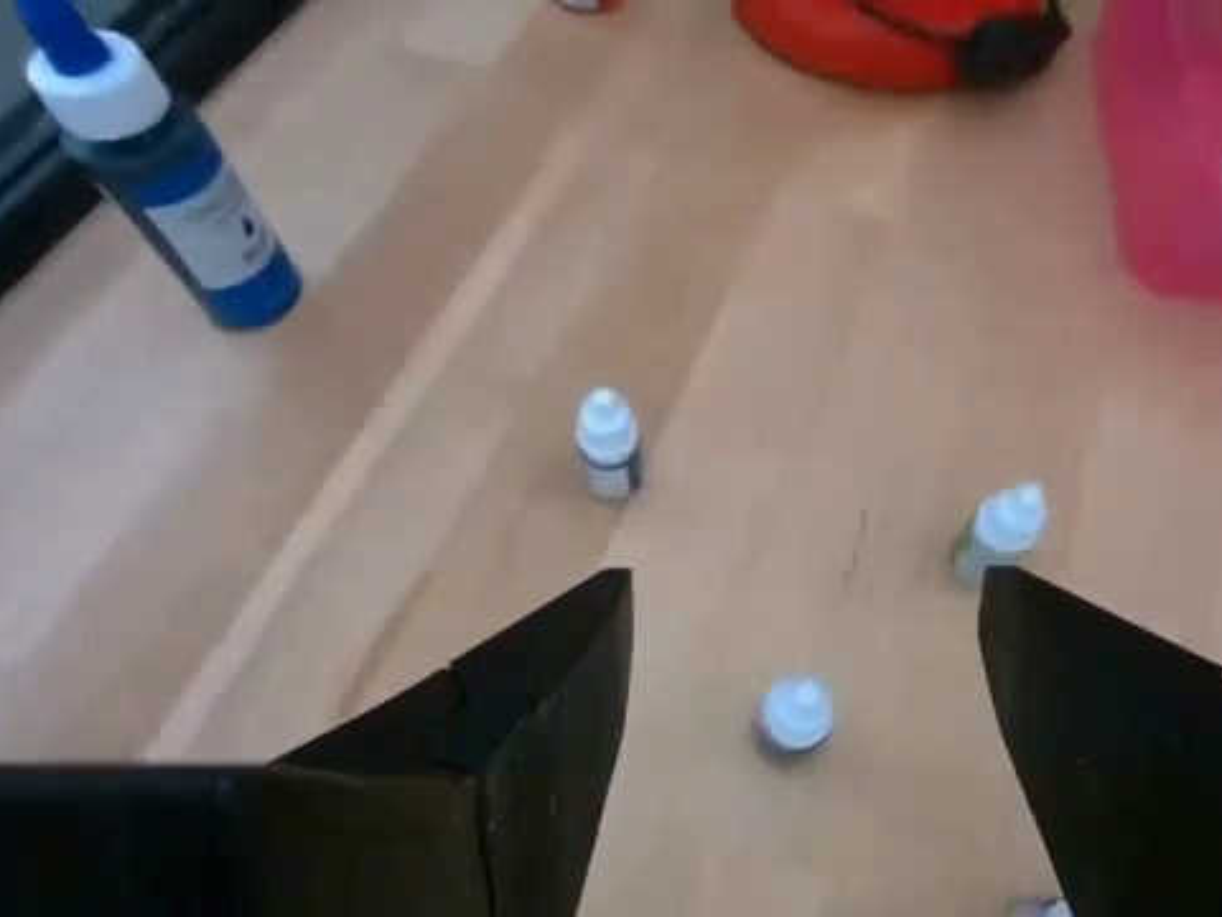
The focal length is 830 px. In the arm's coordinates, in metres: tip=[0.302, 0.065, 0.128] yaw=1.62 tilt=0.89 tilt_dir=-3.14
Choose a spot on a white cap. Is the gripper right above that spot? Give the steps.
White cap: at (110, 103)
Spot straight below the gripper: (751, 794)
Gap right in the picture ≈ -0.175 m
Gap up in the picture ≈ 0.156 m
Picture right, in the arm's axes = (cos(yaw), sin(yaw)) = (cos(1.62), sin(1.62)) = (-0.049, 0.999)
Picture up, in the arm's axes = (-sin(yaw), cos(yaw)) = (-0.999, -0.049)
Move = gap right · picture right + gap up · picture up = -0.175 · (-0.049, 0.999) + 0.156 · (-0.999, -0.049) = (-0.147, -0.182) m
Target = tip + move = (0.302, 0.065) + (-0.147, -0.182) = (0.155, -0.117) m
Length of the move = √((-0.147)² + (-0.182)²) = 0.234 m
Lined up (within 0.02 m)? 0.234 ≥ 0.02, so no
